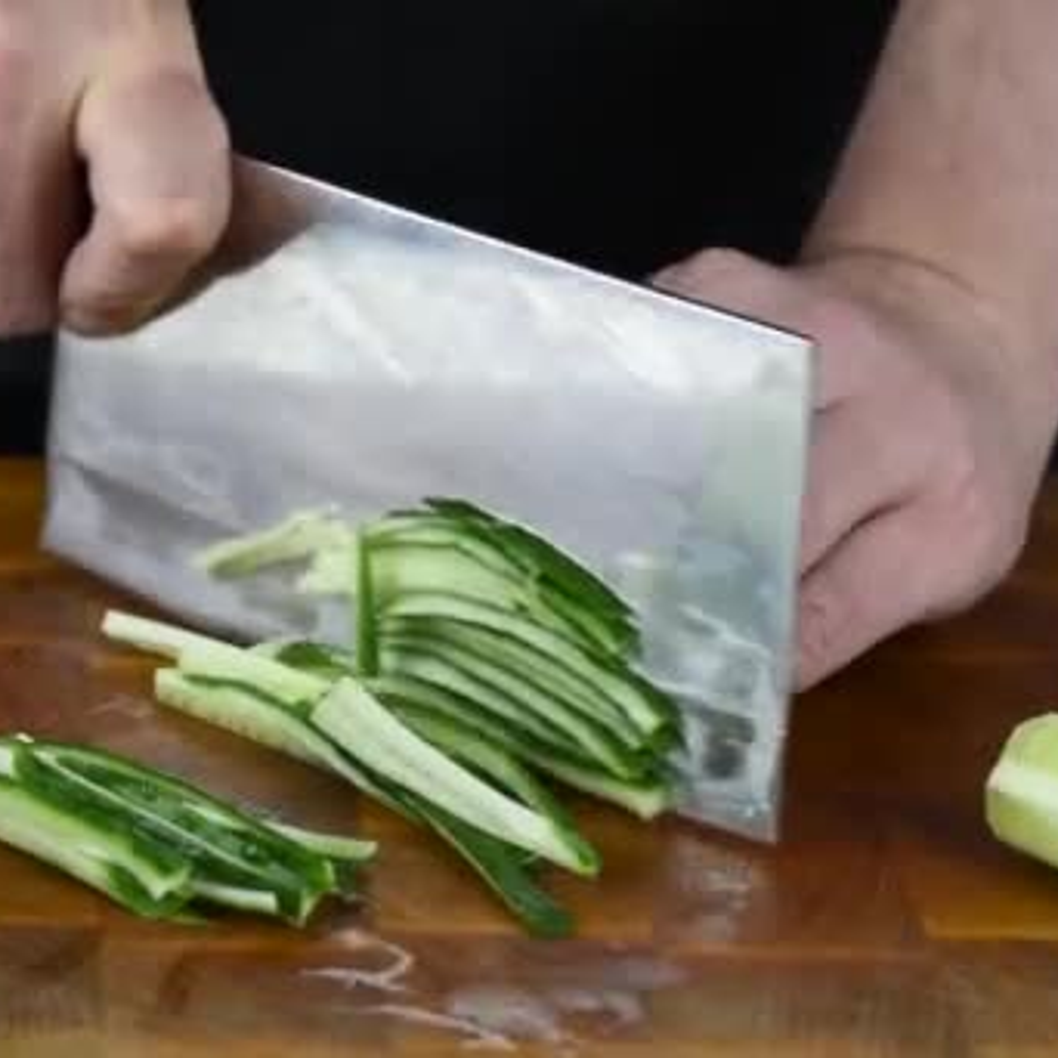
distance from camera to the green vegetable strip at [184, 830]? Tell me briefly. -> Looks like 1098 millimetres.
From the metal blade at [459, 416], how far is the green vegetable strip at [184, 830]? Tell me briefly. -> Looks like 110 millimetres.
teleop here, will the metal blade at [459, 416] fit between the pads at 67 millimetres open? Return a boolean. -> false
